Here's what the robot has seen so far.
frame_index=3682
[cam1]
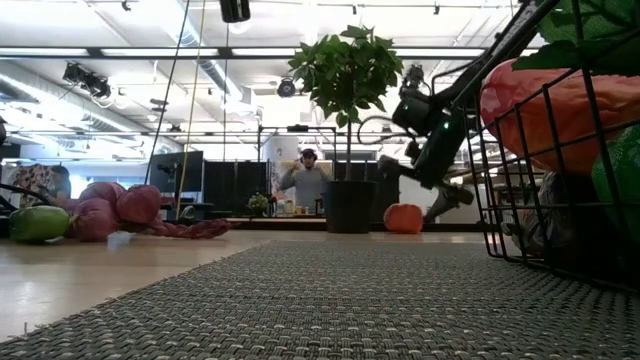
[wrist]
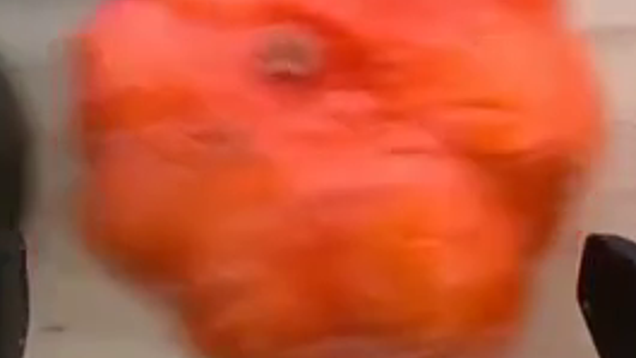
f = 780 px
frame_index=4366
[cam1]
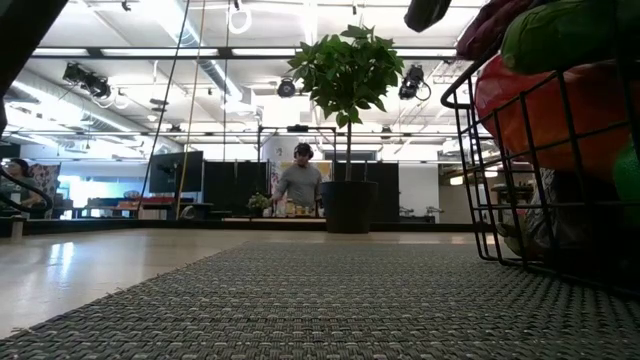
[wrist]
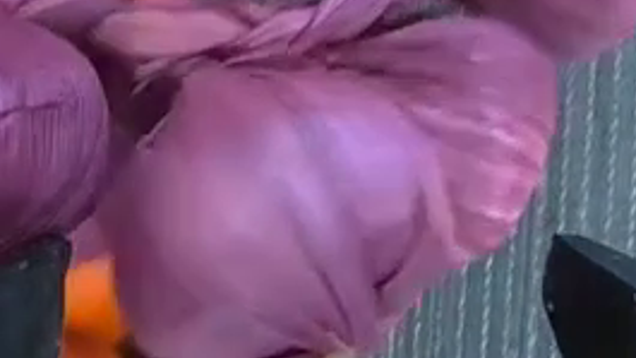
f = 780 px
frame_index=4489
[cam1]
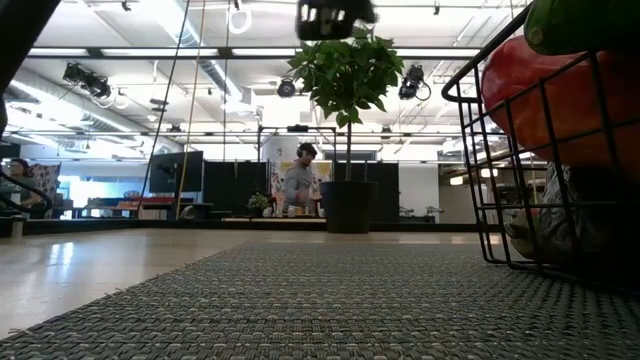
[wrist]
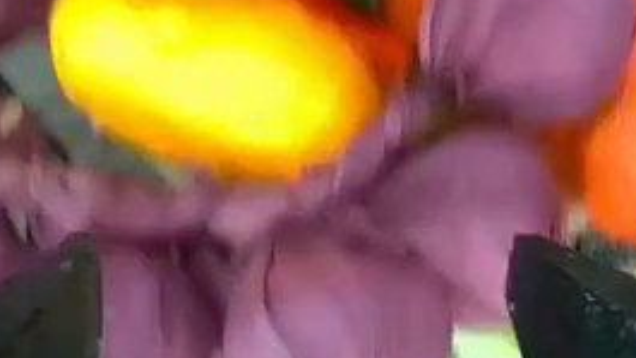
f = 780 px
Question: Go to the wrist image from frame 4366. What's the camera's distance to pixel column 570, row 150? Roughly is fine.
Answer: 262mm

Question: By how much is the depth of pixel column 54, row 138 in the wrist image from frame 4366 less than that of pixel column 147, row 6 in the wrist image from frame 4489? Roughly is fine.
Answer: 107mm

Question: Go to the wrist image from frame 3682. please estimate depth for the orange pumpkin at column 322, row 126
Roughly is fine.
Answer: 94mm

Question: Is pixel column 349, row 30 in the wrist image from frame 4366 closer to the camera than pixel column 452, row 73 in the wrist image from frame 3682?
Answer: no

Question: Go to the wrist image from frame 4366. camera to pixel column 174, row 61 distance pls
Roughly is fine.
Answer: 116mm

